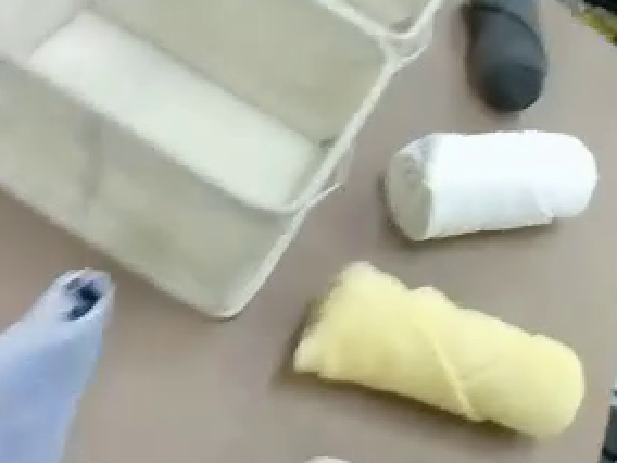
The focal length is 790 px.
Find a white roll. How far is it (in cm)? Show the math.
Position in the image: (498, 179)
Opposite edges: (485, 133), (497, 228)
Span in the image = √((497 − 485)² + (228 − 133)²) = 96 px
Physical span ≈ 8.6 cm
Distance = focal length × physical span / span in the image = 790 × 8.6 / 96 = 70.8 cm
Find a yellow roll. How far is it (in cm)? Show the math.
Position in the image: (383, 335)
Opposite edges: (430, 403), (459, 307)
Span in the image = √((459 − 430)² + (403 − 307)²) = 100 px
Physical span ≈ 7.3 cm
Distance = focal length × physical span / span in the image = 790 × 7.3 / 100 = 57.7 cm
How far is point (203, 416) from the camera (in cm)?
53.8
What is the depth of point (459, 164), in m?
0.648
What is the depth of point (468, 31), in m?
0.891
